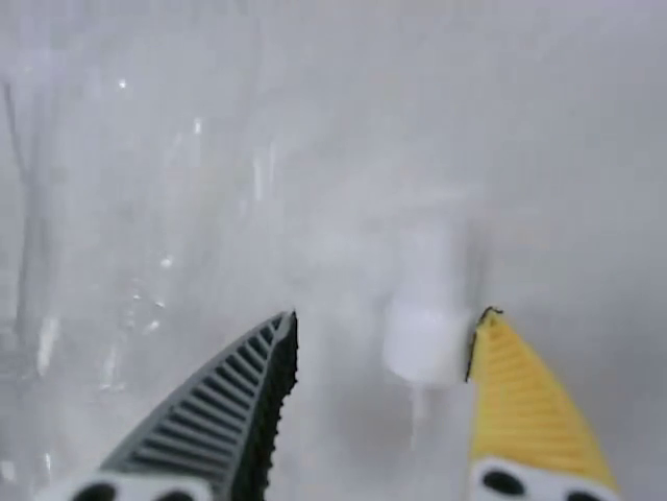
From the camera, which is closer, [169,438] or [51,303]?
[169,438]

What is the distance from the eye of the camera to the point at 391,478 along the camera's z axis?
0.152m

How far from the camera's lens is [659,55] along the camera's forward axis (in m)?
0.100

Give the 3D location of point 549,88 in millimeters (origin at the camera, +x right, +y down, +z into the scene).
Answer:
(49, -34, 103)

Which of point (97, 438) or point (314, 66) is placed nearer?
point (314, 66)

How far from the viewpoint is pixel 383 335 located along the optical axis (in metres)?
0.134

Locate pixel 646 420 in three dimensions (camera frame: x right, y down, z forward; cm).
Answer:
(9.4, 5.0, 13.7)

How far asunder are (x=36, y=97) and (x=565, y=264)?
133 mm

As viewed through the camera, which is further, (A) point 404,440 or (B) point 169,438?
(A) point 404,440

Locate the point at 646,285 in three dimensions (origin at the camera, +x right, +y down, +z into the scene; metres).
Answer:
(0.081, 0.010, 0.120)

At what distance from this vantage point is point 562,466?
3.09 inches

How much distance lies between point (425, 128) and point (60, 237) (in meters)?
0.099

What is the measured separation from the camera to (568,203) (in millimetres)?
113

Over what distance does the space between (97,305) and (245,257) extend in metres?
0.046

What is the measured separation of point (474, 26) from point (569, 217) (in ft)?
0.163

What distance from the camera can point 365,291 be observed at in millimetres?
129

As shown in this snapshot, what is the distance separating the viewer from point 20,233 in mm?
122

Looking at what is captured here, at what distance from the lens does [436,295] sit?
0.408ft

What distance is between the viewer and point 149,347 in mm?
139

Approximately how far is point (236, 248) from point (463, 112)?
0.216ft
